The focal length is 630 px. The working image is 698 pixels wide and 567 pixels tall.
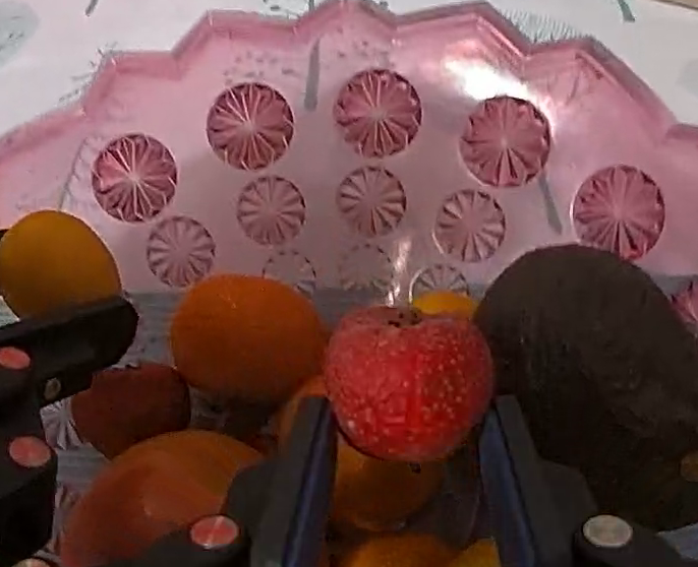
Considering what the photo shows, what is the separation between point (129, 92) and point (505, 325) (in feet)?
0.461

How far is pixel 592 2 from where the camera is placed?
0.922 feet

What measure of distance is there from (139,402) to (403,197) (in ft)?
0.348

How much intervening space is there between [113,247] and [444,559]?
141 millimetres

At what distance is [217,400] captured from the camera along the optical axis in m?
0.176

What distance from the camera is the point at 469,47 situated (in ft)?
0.604

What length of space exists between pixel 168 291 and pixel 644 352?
15.0 centimetres

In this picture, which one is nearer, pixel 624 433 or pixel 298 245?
pixel 624 433

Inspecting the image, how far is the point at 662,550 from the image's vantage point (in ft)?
0.230

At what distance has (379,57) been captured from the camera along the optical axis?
193 millimetres

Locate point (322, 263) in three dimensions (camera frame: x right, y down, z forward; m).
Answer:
(-0.009, -0.007, 0.212)

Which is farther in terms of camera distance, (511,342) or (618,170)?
(618,170)

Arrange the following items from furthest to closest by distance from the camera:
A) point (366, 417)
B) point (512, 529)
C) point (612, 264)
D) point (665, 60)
1. point (665, 60)
2. point (612, 264)
3. point (366, 417)
4. point (512, 529)

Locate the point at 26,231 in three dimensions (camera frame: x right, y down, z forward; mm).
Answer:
(-84, -13, 146)

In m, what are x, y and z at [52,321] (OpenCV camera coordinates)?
(-0.065, 0.009, 0.126)

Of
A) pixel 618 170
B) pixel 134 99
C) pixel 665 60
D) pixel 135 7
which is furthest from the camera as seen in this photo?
pixel 135 7

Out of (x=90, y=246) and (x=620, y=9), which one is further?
(x=620, y=9)

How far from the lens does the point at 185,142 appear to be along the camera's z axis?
201 mm

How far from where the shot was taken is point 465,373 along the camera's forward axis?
0.108 meters

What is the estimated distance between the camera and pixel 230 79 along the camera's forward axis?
0.648ft

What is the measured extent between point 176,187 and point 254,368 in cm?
7.2

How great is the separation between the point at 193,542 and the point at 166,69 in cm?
16.0

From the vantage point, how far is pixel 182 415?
0.562 feet
